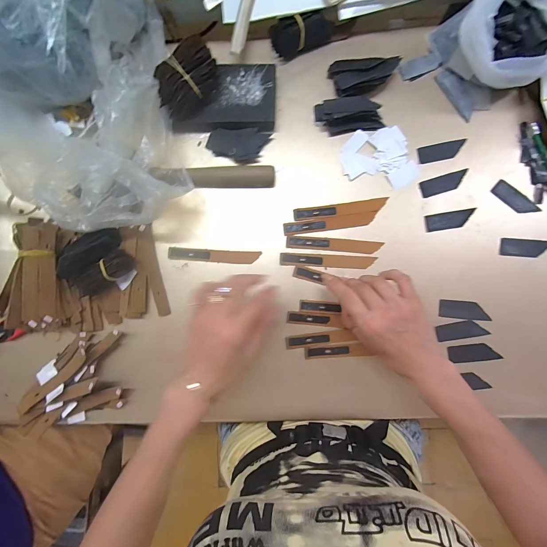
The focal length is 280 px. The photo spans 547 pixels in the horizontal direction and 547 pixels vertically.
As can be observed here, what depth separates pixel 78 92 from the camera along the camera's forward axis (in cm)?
34.7

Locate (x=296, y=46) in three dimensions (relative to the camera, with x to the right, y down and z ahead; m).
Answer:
(0.030, -0.301, 0.375)

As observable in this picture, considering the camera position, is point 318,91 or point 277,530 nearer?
point 277,530

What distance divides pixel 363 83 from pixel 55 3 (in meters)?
0.349

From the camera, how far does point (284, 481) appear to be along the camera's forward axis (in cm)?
27.8

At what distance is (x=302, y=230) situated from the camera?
37.9 centimetres

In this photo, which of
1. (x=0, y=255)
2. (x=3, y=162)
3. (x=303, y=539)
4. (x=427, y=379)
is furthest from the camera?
(x=0, y=255)

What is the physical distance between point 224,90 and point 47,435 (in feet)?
1.983

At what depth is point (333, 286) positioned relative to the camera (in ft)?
1.056

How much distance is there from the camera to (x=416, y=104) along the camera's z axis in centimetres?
38.3

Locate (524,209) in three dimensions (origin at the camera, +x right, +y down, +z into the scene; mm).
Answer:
(326, -83, 367)

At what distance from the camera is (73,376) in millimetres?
368

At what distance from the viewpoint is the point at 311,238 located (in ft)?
1.244

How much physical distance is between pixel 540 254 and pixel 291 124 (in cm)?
36.8

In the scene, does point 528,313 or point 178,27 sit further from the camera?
point 178,27

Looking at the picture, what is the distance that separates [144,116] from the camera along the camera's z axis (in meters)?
0.348

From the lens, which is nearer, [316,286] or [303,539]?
[303,539]

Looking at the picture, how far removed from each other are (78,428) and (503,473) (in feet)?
2.026

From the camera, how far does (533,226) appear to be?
36.8 centimetres

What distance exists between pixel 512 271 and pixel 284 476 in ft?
1.223

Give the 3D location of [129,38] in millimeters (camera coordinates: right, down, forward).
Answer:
(-181, -295, 355)

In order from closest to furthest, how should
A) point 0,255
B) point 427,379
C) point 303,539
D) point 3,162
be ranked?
point 303,539, point 427,379, point 3,162, point 0,255

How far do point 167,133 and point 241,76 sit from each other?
4.82 inches
